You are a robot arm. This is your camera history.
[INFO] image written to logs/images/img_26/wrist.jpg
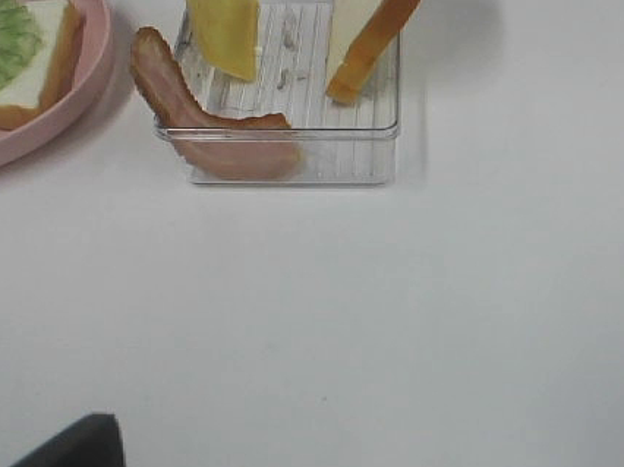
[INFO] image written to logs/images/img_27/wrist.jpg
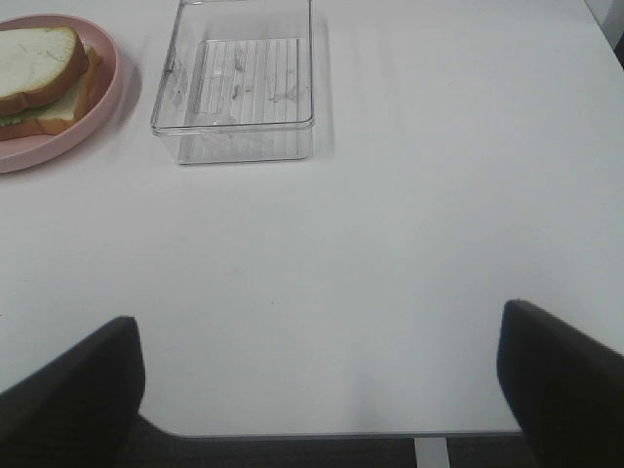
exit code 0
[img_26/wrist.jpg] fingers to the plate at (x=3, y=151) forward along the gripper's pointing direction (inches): 13
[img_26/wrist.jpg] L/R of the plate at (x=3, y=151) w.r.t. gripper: left
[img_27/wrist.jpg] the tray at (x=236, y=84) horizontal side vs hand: left
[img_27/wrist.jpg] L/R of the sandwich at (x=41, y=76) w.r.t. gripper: left
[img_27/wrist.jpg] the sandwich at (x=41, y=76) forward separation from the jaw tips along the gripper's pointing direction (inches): 14
